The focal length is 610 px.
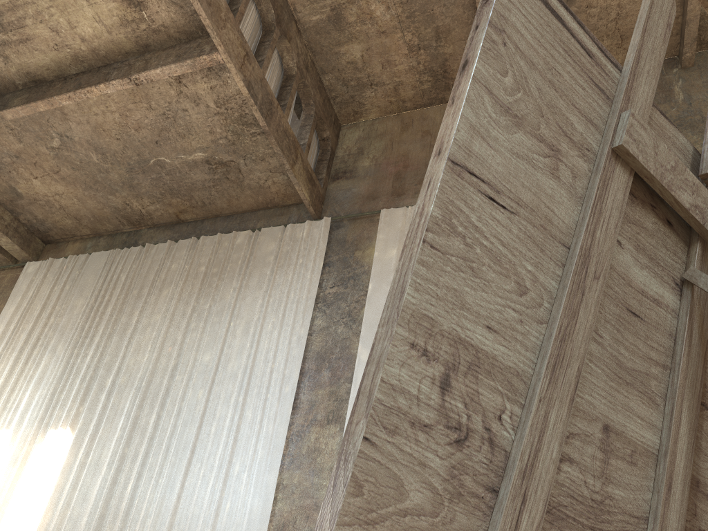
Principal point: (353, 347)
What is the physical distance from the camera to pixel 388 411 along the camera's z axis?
430 millimetres

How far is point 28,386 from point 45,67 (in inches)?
227

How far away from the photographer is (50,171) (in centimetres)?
1235

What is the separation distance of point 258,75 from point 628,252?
33.5 ft

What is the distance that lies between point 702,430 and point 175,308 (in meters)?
11.5

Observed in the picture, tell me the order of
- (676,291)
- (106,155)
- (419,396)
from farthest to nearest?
(106,155) → (676,291) → (419,396)

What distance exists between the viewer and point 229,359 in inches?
408

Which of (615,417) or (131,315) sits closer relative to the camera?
(615,417)

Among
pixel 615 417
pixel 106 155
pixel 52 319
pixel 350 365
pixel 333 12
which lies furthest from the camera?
pixel 52 319

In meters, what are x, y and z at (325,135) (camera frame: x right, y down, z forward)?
(-0.57, -4.35, 12.44)

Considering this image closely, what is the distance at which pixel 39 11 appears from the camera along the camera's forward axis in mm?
9323

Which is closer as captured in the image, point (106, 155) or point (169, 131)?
point (169, 131)

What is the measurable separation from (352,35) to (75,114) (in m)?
5.26

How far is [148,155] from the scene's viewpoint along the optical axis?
38.0ft

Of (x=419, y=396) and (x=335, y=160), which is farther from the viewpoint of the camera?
(x=335, y=160)

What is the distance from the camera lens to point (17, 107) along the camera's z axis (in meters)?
10.3

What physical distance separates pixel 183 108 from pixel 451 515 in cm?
1135

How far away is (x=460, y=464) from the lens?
46cm

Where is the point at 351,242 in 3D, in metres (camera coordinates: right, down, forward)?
(-0.04, -1.92, 11.06)

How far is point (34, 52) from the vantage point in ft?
32.7

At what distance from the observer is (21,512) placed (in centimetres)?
1011

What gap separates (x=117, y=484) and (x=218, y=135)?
6274 mm

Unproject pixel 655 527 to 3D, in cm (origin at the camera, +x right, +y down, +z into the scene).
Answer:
(29, 17, 58)
